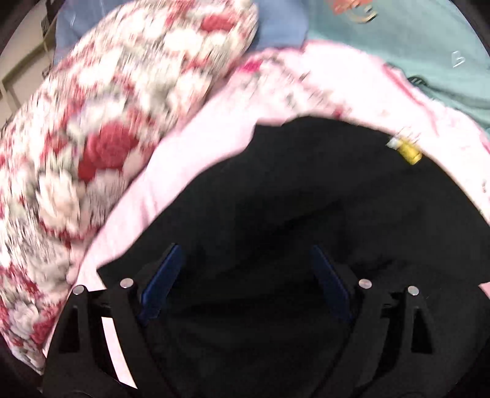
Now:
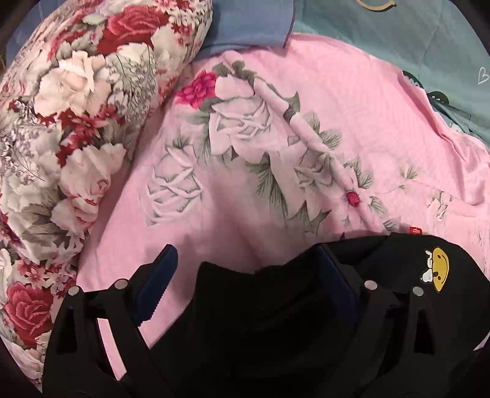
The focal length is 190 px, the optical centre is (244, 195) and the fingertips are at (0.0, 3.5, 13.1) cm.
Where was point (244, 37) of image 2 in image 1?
[276, 41]
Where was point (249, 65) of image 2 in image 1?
[281, 56]
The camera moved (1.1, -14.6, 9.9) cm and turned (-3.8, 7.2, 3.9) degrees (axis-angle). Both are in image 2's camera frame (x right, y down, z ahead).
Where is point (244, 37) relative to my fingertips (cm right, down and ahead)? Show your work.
Same point in image 1: (276, 41)
Lens distortion: too large to triangulate
Depth ≈ 20.0 cm
Right of the camera ≈ 0.0 cm
Down from the camera ≈ -22.3 cm
From the fingertips = (right, down, depth) - fingertips = (0.0, -22.3, 20.0) - (0.0, 3.5, 13.1) = (0.0, -25.8, 6.9) cm
Between the fingers? no
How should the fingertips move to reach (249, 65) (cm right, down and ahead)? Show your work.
Same point in image 1: (281, 56)
Lens distortion: too large to triangulate
Depth ≈ 20.1 cm
Right of the camera ≈ 0.7 cm
Down from the camera ≈ -16.4 cm
From the fingertips = (right, down, depth) - fingertips = (0.7, -16.4, 20.1) - (0.0, 3.5, 13.1) = (0.7, -19.9, 7.0) cm
Between the fingers? no
